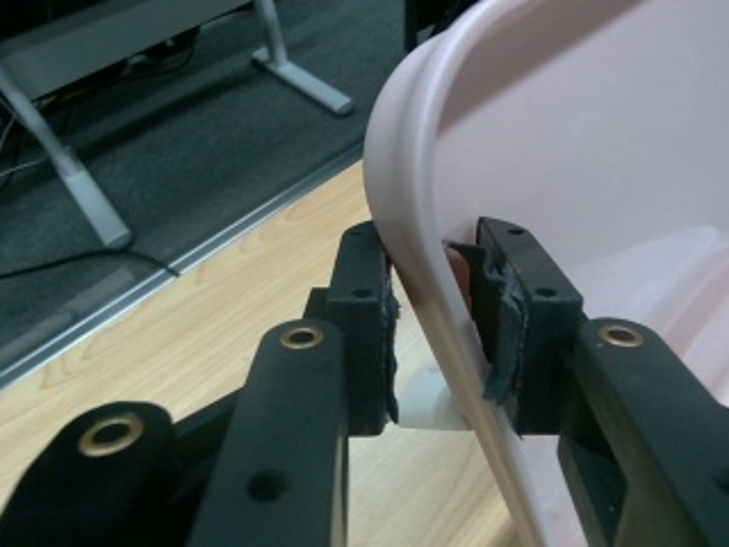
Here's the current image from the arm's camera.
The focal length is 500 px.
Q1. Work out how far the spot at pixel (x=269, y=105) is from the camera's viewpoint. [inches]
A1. Roughly 66.7 in from the viewpoint.

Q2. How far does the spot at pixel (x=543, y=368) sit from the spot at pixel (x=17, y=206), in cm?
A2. It's about 177.3 cm.

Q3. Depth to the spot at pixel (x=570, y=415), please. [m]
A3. About 0.075 m from the camera.

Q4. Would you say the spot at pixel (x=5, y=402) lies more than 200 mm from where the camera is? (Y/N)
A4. Y.

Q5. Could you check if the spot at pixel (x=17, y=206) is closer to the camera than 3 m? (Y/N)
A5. Y.

